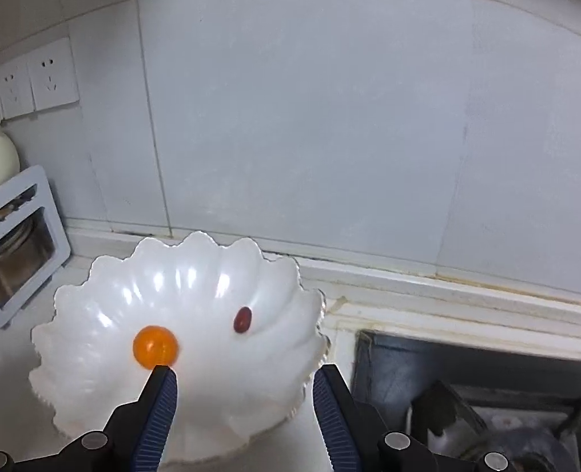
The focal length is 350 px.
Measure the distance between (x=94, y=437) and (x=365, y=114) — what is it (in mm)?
331

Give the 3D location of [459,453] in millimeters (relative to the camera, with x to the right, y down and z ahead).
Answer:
(157, 183, 242)

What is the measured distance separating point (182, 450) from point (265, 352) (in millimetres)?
133

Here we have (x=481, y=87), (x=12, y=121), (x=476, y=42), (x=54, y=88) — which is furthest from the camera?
(x=12, y=121)

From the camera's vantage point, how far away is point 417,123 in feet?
1.04

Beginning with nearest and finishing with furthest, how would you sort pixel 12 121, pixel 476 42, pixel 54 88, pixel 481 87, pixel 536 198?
pixel 476 42 → pixel 481 87 → pixel 536 198 → pixel 54 88 → pixel 12 121

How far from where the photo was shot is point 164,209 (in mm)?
435

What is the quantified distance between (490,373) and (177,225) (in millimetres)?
422

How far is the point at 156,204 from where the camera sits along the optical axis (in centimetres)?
43.4

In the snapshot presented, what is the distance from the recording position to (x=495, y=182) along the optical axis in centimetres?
32.3

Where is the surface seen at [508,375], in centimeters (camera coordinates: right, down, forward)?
(24.7, 14.2, 31.3)

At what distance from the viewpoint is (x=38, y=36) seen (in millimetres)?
322

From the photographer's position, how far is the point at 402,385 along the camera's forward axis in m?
0.32

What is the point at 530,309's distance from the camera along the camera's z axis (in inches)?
14.46

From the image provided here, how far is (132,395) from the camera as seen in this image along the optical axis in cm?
28.5

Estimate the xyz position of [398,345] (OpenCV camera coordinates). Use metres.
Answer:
(0.120, 0.115, 0.358)

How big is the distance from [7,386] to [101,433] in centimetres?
36.2

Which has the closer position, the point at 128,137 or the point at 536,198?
the point at 536,198

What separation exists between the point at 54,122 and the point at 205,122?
23.5 cm

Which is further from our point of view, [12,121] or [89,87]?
[12,121]

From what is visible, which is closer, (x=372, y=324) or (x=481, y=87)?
(x=481, y=87)

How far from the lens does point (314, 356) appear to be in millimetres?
284

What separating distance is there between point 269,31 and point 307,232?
226 mm
